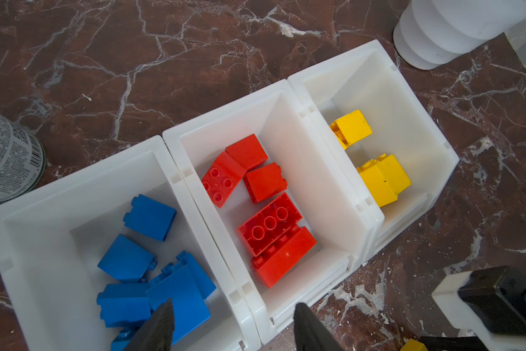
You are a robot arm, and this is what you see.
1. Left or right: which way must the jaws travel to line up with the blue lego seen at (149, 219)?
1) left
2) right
1
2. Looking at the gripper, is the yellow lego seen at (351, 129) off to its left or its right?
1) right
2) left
1
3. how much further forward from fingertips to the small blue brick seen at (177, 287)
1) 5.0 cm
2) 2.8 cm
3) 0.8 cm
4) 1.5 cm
1
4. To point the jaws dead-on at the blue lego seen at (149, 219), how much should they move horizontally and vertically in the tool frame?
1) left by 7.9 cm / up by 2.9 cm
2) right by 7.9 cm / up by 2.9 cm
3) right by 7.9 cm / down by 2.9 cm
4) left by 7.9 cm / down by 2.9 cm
4
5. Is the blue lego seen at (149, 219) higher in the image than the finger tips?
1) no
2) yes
2
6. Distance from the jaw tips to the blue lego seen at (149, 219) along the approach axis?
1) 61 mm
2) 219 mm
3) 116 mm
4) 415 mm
3
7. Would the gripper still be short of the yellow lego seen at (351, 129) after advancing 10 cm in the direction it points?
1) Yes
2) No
1
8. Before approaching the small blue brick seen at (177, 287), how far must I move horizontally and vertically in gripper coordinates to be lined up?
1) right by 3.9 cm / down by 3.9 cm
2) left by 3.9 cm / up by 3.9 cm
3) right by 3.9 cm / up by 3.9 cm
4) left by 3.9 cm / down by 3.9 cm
4
